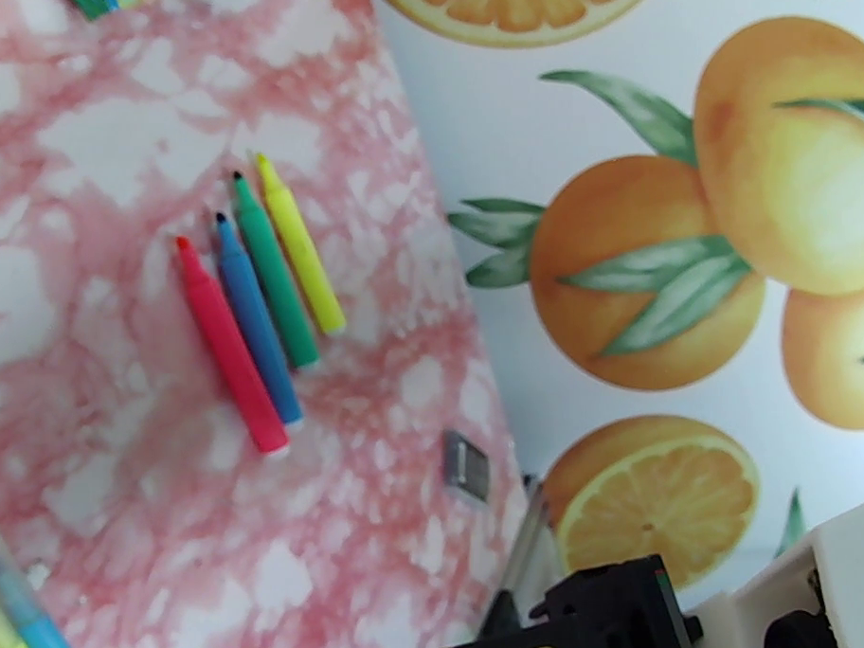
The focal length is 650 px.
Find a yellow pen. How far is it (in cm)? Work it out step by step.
Position in the image: (281, 207)
Opposite edges: (260, 155), (337, 333)
Size in pixels = √((337 - 260)² + (333 - 155)²) = 194 px
Real size ≈ 11.8 cm
Distance = focal length × real size / size in pixels = 650 × 11.8 / 194 = 39.5 cm
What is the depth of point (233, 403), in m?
0.32
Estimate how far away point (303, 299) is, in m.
0.39
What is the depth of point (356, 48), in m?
0.53
